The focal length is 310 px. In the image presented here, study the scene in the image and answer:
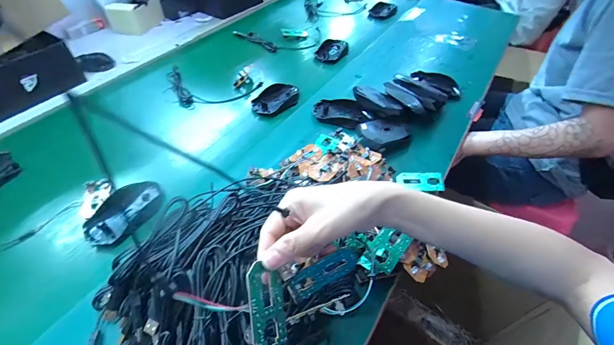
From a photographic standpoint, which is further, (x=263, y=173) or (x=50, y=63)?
(x=50, y=63)

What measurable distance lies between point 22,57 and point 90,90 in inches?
4.53

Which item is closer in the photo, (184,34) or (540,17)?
(184,34)

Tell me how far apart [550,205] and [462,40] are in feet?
1.533

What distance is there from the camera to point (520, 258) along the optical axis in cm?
30.2

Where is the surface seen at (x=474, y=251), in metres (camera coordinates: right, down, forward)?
(0.167, 0.079, 0.308)

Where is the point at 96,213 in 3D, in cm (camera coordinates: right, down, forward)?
(-30.2, 5.8, 44.4)

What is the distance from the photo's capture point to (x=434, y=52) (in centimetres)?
79.0

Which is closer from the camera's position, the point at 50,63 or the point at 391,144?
the point at 391,144

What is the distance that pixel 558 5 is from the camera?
1.204 m

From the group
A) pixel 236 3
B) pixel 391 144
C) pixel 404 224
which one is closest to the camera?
pixel 404 224

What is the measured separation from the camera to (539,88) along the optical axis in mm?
704

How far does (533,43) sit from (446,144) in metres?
1.125

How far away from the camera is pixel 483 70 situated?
2.385 ft

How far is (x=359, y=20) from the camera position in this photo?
92.5 centimetres

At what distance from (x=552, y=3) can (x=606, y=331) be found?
1.451 meters

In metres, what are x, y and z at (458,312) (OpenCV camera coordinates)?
(0.521, 0.481, 1.065)

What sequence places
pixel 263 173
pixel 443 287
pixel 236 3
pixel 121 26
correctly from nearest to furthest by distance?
pixel 263 173 → pixel 121 26 → pixel 236 3 → pixel 443 287

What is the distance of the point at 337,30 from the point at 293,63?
19.2 cm

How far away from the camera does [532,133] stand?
56.5 centimetres

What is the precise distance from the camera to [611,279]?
284 millimetres

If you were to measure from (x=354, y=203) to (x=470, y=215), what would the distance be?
12.3cm

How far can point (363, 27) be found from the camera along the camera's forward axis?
2.909ft
